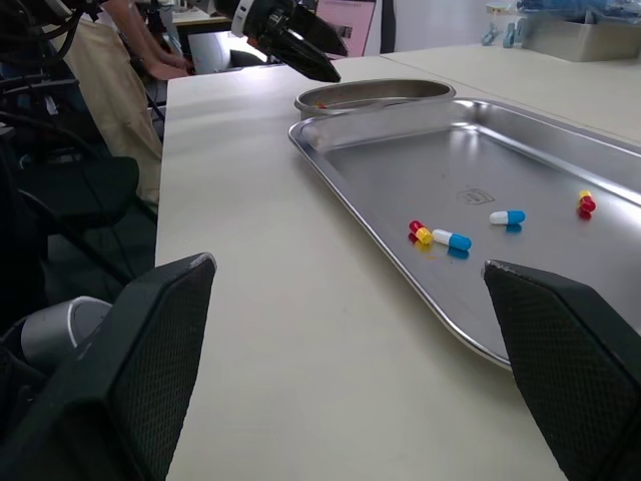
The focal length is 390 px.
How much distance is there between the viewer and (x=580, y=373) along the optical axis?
2.60 inches

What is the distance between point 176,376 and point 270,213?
202mm

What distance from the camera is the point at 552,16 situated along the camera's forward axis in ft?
2.173

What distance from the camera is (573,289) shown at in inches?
2.91

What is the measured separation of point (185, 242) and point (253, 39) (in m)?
0.270

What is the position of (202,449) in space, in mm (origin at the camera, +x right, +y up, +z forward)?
(-39, -70, 131)

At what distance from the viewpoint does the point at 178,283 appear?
7.8 cm

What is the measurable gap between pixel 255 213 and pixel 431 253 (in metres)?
0.123

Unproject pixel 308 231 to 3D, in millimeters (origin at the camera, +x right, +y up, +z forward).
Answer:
(-5, 7, 248)

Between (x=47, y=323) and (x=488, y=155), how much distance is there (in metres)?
0.417

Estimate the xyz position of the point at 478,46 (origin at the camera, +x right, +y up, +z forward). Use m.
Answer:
(0.337, 0.410, 0.800)

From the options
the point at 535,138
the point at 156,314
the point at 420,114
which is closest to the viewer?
the point at 156,314

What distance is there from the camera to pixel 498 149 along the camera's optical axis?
33.6cm

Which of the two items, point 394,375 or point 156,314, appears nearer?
point 156,314

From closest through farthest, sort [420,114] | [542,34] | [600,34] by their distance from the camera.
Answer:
[420,114] < [600,34] < [542,34]

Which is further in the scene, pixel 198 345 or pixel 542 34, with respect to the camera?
pixel 542 34

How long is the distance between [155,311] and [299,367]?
0.104 metres

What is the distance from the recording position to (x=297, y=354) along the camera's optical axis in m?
0.167

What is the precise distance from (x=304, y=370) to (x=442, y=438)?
58mm

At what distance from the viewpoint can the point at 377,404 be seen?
0.475ft

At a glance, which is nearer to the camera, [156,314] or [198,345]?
[156,314]

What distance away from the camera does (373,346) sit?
16.8 centimetres

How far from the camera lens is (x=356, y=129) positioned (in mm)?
366
